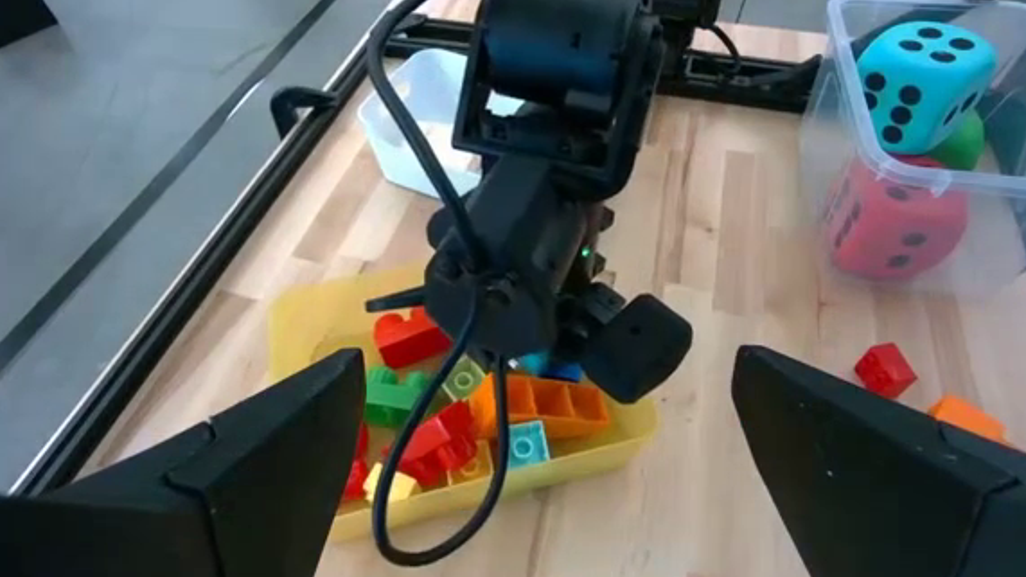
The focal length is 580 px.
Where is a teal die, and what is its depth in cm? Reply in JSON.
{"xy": [929, 62], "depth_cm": 45.2}
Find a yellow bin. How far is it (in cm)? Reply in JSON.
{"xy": [322, 322], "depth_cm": 48.8}
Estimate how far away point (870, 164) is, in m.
0.410
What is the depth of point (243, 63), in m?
2.406
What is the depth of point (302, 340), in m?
0.491
